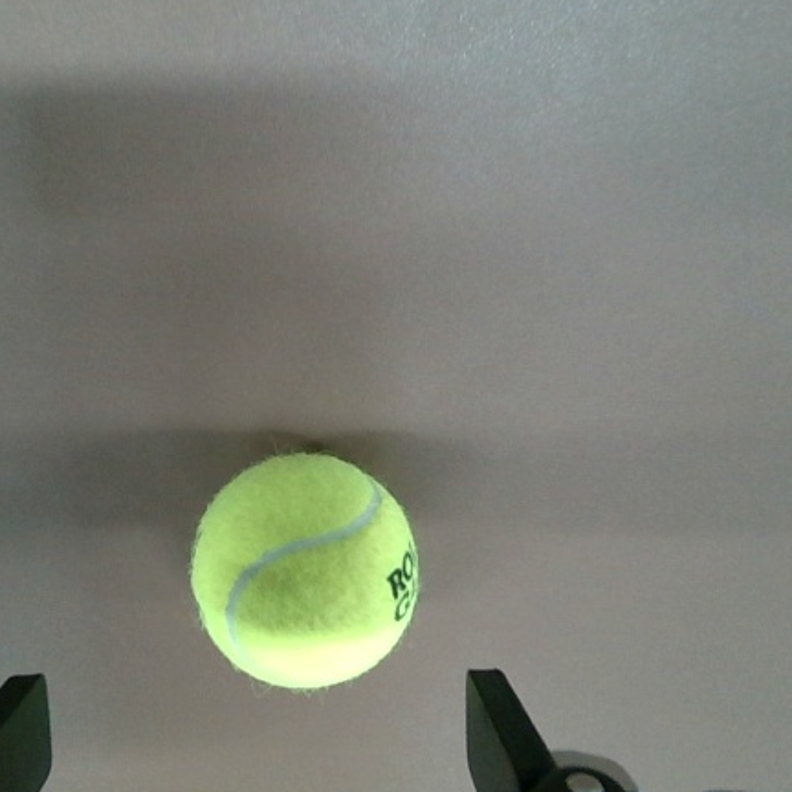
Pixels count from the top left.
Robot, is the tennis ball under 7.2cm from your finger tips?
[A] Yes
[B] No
A
